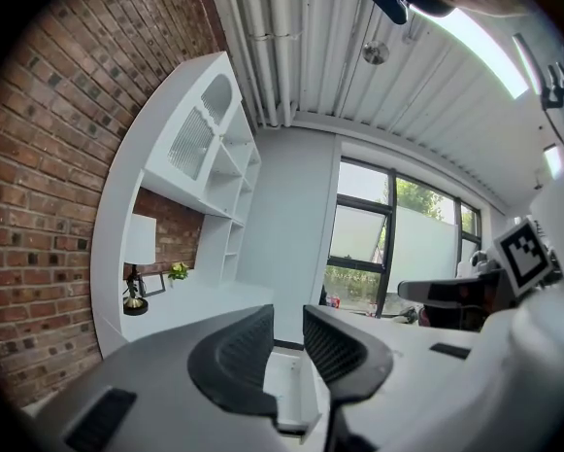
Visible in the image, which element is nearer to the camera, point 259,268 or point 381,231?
point 259,268

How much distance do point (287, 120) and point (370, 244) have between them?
2012mm

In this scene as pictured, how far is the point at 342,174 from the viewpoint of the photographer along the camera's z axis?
207.3 centimetres

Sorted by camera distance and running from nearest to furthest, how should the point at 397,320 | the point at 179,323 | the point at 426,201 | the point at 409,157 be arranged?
the point at 179,323
the point at 397,320
the point at 409,157
the point at 426,201

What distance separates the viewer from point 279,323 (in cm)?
145.7

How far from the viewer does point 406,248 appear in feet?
5.961

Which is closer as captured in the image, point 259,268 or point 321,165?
point 259,268

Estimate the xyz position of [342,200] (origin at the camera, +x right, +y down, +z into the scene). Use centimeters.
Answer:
(84.4, -36.3, 195.4)

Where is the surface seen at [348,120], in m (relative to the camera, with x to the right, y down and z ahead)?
(0.923, -1.519, 1.712)

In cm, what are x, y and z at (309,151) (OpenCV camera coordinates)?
(34.4, -98.2, 178.5)

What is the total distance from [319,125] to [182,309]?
7.638 feet

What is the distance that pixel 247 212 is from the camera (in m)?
1.346

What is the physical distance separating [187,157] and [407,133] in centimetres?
264.2

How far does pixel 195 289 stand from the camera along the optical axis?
0.856 m

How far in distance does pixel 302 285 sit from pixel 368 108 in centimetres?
238.4

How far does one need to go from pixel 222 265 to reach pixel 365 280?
1896 mm

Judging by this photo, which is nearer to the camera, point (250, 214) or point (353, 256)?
point (250, 214)

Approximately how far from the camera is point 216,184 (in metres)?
1.077

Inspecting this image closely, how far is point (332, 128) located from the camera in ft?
5.680

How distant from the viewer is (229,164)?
3.081 ft

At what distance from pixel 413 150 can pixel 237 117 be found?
2349 mm

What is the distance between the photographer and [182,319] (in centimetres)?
50.8

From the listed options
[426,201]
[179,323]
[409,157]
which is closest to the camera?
[179,323]
